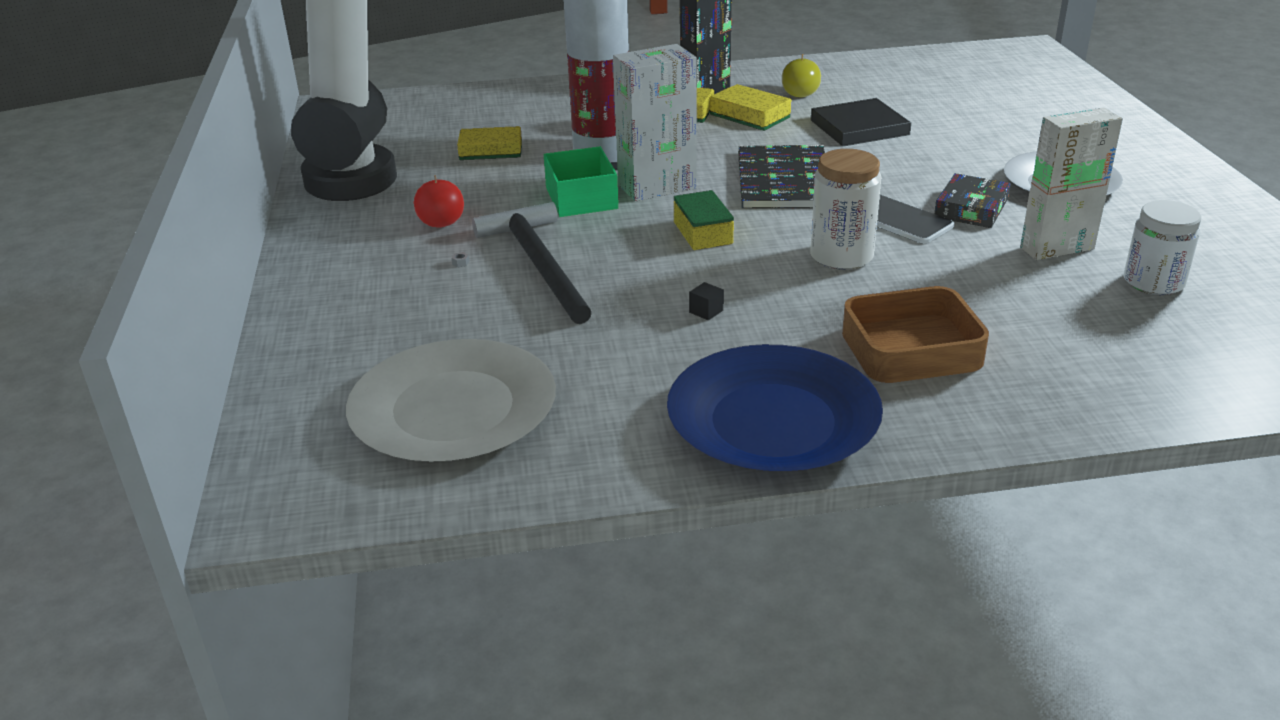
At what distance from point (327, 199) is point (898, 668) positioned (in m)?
1.13

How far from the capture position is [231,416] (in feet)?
3.97

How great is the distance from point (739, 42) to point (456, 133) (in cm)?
271.5

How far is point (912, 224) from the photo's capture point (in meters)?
1.51

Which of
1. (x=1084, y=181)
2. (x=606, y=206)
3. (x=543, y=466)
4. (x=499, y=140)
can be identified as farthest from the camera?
(x=499, y=140)

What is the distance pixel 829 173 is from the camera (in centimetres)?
136.6

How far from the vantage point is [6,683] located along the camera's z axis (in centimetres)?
186.1

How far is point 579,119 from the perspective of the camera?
1.68 m

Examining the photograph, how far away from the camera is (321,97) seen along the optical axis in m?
1.57

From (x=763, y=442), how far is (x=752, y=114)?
797 millimetres

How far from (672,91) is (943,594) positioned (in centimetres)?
98.7

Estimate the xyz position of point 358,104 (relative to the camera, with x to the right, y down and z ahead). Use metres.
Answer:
(-0.385, -0.350, 1.588)

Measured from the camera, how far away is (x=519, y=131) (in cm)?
175.1

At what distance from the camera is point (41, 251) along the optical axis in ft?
10.13

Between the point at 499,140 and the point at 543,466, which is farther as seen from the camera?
the point at 499,140

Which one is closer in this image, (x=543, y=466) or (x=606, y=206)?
(x=543, y=466)

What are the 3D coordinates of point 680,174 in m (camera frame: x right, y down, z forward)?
(0.056, -0.257, 1.607)
